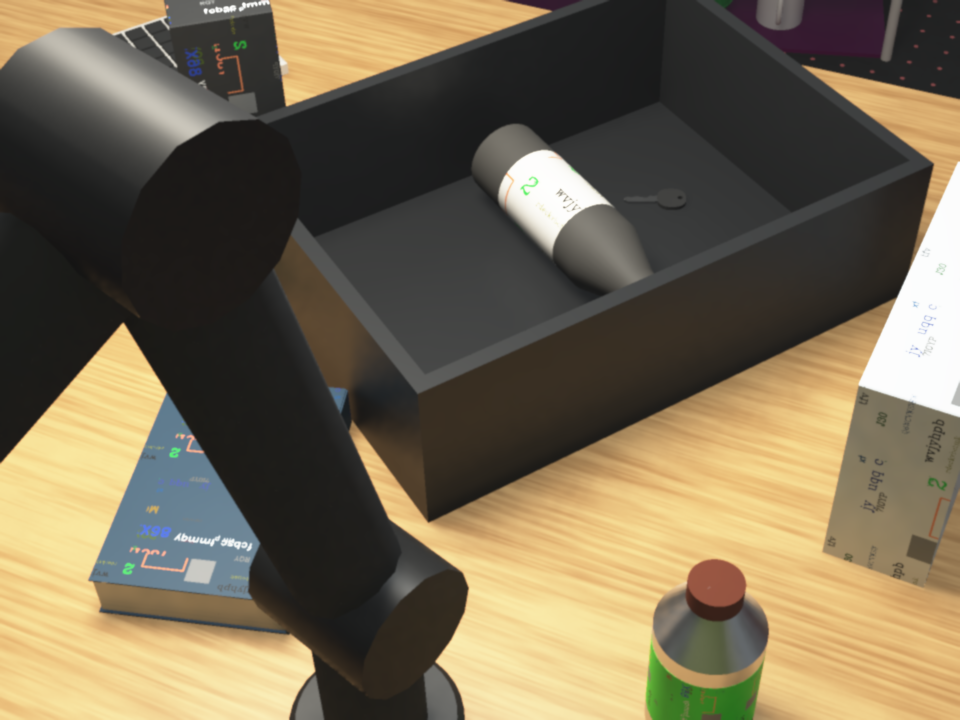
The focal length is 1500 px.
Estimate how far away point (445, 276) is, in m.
1.120
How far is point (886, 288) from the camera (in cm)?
108.0
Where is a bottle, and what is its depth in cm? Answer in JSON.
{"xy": [559, 211], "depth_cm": 108.4}
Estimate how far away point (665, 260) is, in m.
1.127
